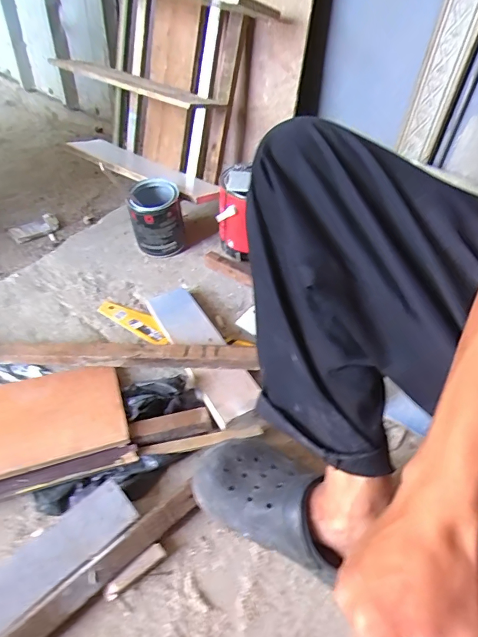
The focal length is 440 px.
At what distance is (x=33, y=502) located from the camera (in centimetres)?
58.4

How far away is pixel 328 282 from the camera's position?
385mm

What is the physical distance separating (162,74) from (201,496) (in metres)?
0.919

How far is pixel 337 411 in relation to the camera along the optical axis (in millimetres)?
458

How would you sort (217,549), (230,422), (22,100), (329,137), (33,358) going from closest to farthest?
(329,137) → (217,549) → (230,422) → (33,358) → (22,100)

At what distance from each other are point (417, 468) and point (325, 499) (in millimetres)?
234

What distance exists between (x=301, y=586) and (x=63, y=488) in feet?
1.093

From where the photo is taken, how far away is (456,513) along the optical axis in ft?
0.844

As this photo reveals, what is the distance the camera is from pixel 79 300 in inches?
33.36

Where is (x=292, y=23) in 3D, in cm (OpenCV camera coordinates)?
(10.7, -58.5, 86.5)

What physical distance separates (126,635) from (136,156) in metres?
0.978

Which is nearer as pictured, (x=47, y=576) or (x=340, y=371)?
(x=340, y=371)

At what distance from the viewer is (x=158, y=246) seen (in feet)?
3.054

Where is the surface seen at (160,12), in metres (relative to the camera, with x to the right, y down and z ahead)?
(-0.195, -0.761, 1.084)

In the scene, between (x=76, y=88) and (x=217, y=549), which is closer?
(x=217, y=549)

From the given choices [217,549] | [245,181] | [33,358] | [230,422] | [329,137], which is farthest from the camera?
[245,181]

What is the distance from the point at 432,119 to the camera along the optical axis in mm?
826

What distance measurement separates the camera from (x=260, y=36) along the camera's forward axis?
91.6cm

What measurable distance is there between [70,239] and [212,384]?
0.524 metres

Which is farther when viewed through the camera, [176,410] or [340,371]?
[176,410]

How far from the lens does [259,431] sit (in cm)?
65.2

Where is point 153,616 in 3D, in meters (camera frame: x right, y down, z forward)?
(-0.100, 0.348, 0.509)

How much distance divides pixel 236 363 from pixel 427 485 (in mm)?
433
